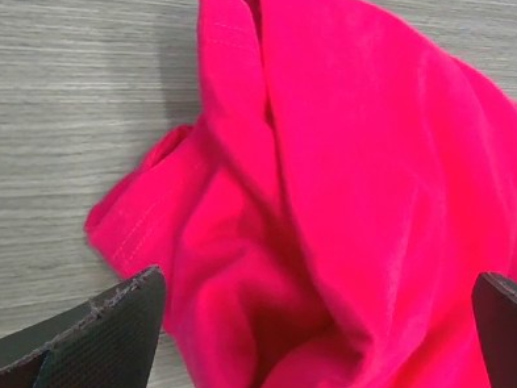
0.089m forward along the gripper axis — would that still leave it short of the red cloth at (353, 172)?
no
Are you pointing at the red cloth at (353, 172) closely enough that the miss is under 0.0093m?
no
